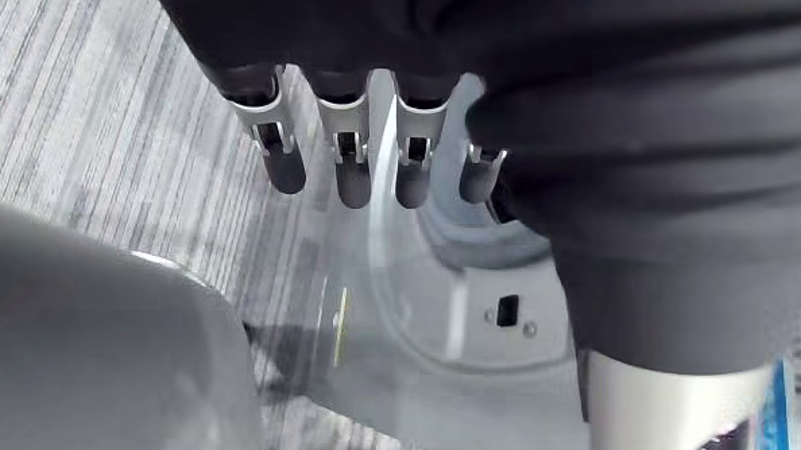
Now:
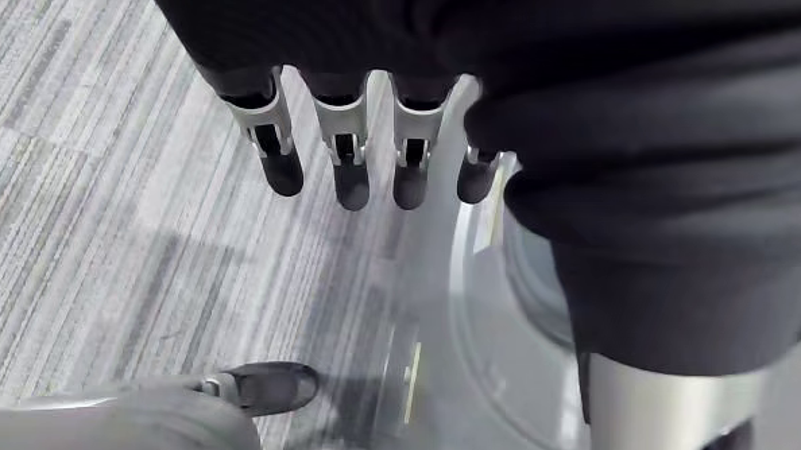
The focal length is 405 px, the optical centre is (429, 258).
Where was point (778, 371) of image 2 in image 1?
hidden
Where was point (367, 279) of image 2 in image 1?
[298, 232]
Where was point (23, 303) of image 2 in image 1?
out of view
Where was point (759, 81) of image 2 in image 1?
on the gripper
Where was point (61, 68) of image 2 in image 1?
out of view
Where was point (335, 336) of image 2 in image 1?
[267, 290]
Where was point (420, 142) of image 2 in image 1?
on the gripper
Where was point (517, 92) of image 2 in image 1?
on the gripper
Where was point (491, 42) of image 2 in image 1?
on the gripper
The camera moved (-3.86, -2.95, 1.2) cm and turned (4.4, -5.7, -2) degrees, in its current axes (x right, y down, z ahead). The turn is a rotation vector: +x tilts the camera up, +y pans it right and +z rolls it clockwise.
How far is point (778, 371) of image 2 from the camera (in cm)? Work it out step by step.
In image 1: hidden, so can't triangulate
Depth ≈ 14.6 cm
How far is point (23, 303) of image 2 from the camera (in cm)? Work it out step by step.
In image 1: out of view, so can't triangulate
Depth ≈ 48.3 cm
